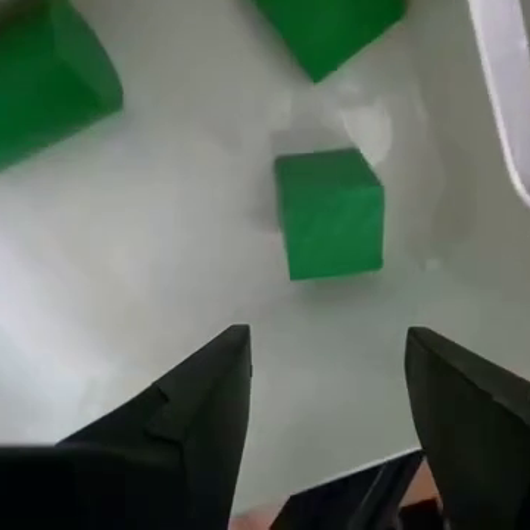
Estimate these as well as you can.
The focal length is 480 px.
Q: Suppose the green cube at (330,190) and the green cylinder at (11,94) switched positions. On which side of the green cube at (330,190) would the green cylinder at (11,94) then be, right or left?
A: Right
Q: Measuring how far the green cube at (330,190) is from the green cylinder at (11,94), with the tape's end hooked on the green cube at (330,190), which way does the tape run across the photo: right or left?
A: Left
